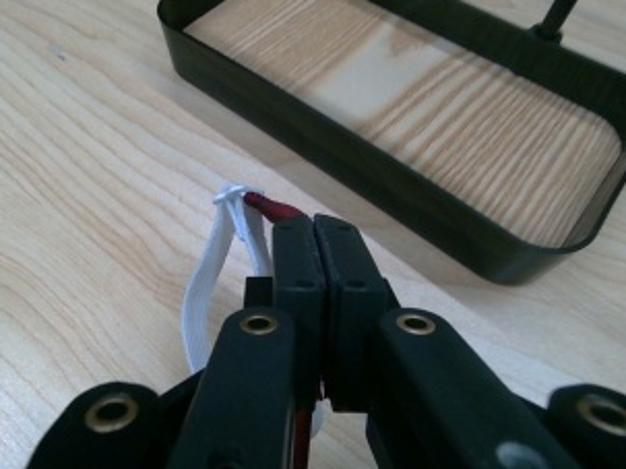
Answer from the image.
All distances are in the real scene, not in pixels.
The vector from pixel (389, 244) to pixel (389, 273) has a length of 1.2 cm.
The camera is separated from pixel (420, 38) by 22.3 cm.
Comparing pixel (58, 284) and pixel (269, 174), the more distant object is pixel (269, 174).
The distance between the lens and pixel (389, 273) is 17.1 cm.
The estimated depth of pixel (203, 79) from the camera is 20.2 cm.
